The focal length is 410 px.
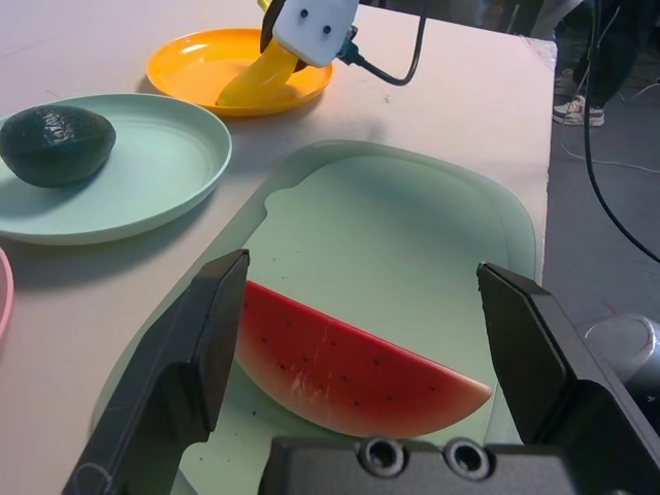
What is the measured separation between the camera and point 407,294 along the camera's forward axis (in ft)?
0.878

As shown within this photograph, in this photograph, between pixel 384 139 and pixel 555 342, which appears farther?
pixel 384 139

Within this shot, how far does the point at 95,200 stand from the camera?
303 millimetres

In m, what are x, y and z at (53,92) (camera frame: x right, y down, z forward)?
(-0.277, -0.158, 0.406)

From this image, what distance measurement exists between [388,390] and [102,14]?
2.028 feet

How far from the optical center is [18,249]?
278 millimetres

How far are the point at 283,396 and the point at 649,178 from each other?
2070mm

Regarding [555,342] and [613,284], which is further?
[613,284]

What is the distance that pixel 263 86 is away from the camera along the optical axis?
0.395m

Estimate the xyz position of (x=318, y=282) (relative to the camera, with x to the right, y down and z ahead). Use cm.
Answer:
(-0.7, 2.2, 27.1)

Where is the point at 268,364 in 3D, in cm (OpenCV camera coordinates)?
(-2.7, 5.2, 18.4)

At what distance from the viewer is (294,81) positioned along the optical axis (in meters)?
0.452

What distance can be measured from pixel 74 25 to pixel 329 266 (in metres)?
0.497

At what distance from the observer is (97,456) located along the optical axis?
63mm

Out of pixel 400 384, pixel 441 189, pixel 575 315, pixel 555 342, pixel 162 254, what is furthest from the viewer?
pixel 575 315

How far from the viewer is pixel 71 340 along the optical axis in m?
0.234

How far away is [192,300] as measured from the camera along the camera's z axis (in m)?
0.095

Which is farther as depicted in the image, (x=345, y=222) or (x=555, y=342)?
(x=345, y=222)

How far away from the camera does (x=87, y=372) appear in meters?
0.222

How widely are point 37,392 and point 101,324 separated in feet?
0.150

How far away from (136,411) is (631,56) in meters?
2.285

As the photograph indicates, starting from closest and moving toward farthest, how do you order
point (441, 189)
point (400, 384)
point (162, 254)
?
point (400, 384)
point (162, 254)
point (441, 189)

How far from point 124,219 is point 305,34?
189 mm
